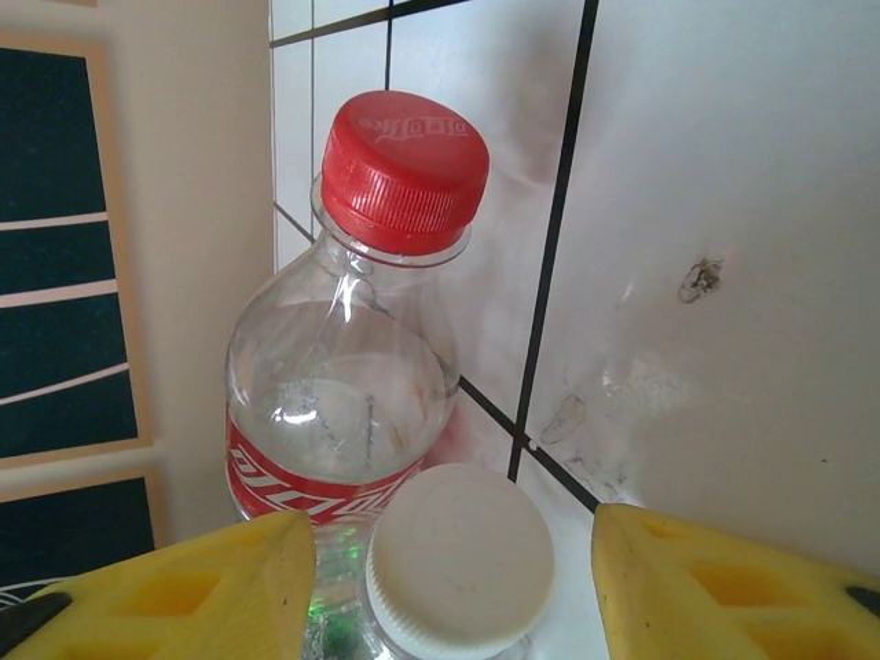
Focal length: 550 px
**What's the camera depth reading for the red-capped bottle at (344,370)? Tell me briefly.**
0.128 m or so.

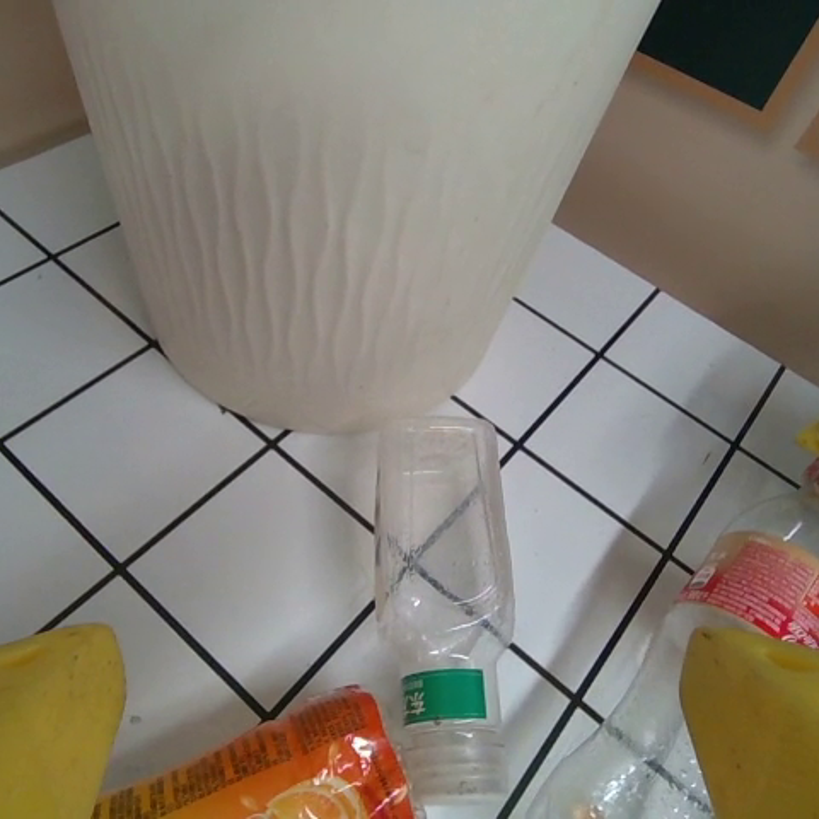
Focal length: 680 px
**What's the camera depth reading for the green label at (435,695)? Tell me briefly.**
0.266 m or so.

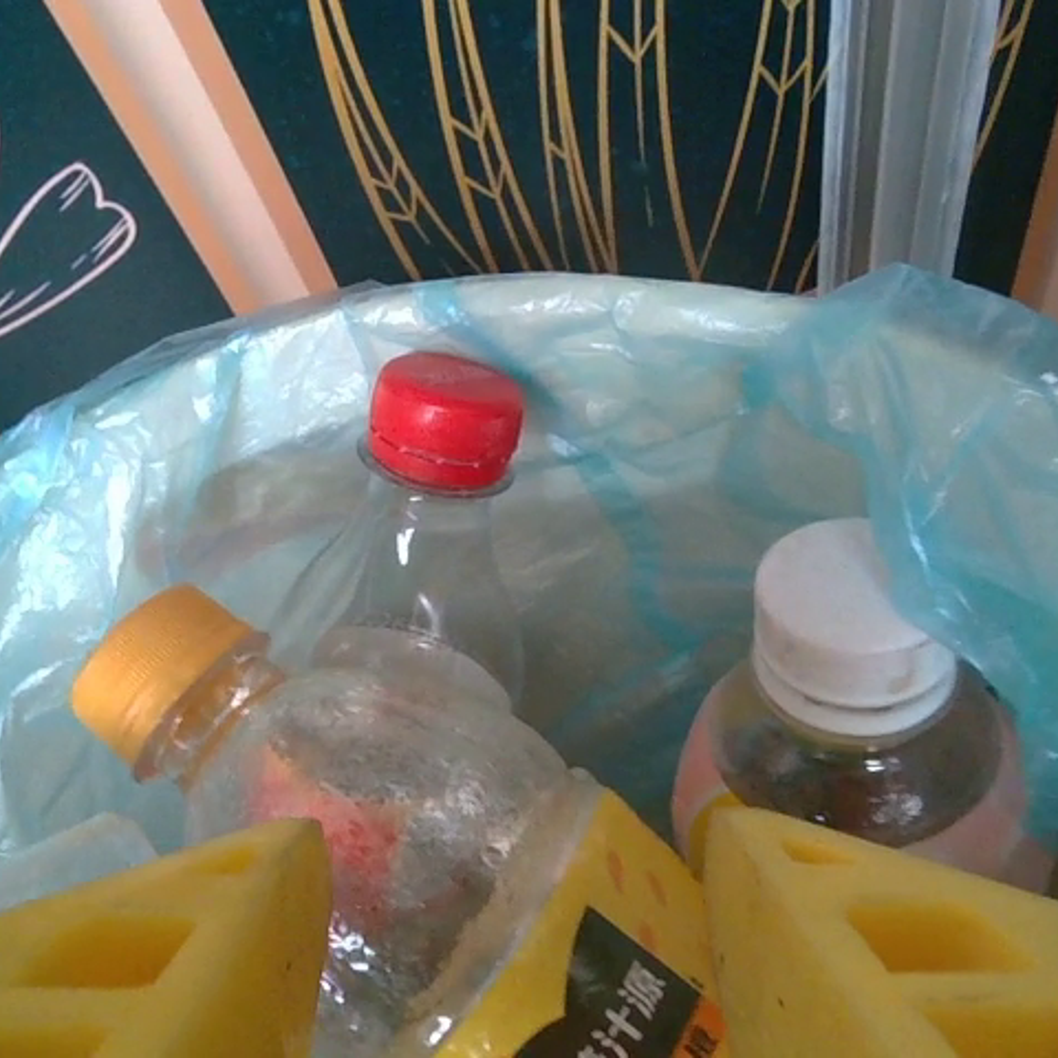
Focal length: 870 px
**What's the camera depth reading for the gold cap at (179,633)? Tell me briefly.**
0.143 m or so.

